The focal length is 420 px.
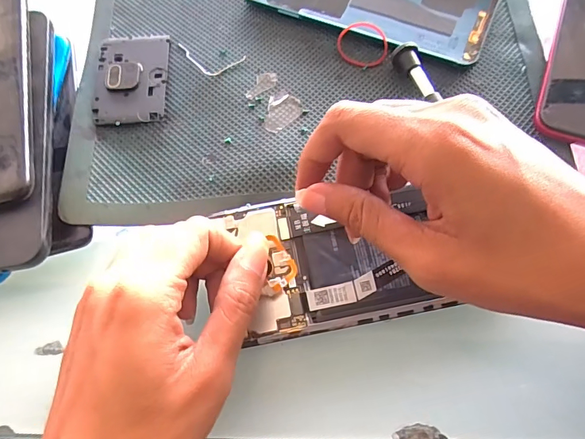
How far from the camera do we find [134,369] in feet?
0.500

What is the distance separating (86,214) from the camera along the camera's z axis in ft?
0.784

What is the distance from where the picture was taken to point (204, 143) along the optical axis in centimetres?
25.7

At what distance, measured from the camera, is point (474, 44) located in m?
0.268

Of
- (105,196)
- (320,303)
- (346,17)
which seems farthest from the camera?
(346,17)

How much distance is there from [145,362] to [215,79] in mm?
185

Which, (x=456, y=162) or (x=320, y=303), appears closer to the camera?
(x=456, y=162)

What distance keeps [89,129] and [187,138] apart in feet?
0.197

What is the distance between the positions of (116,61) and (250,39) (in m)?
0.089

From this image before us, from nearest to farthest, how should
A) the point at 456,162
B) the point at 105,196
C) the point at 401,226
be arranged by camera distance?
the point at 456,162
the point at 401,226
the point at 105,196

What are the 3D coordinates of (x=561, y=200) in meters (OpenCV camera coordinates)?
(0.086, -0.006, 0.134)

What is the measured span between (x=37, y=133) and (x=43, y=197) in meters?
0.038

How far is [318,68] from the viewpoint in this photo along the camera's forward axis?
271 millimetres

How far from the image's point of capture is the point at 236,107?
0.263 meters

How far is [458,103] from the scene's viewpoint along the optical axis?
0.152 meters

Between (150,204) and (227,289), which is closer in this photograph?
(227,289)

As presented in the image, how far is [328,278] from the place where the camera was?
0.718 ft

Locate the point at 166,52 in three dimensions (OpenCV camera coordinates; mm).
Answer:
(-83, -111, 278)

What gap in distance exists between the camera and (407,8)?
0.926 ft

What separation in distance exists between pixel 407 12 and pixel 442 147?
0.614 ft

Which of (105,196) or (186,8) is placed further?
(186,8)

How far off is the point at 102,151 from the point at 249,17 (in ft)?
0.436

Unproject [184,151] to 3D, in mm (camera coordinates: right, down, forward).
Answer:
(-66, -42, 257)
